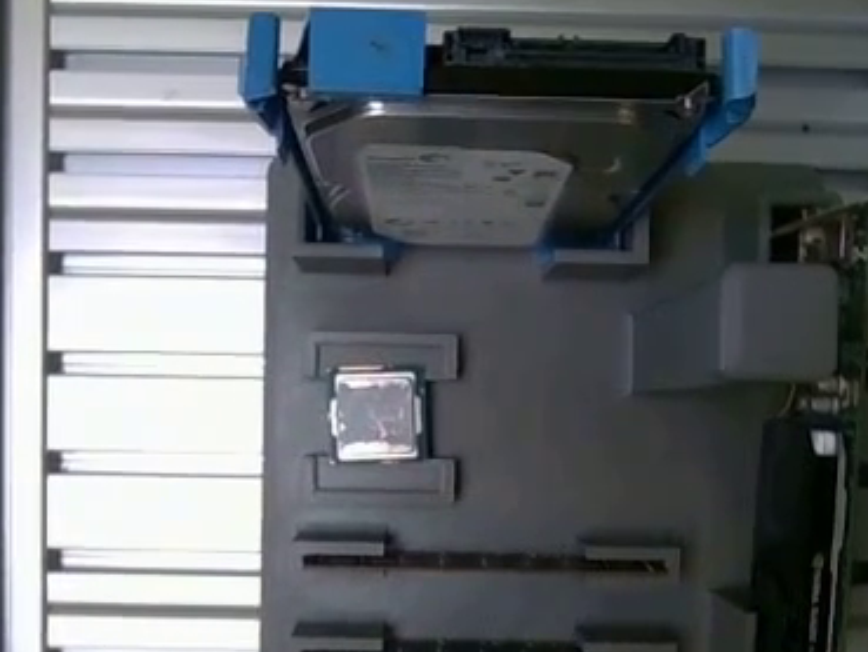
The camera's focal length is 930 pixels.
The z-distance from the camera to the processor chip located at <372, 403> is 35.0 cm.
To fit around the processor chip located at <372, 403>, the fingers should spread 3.4 cm.
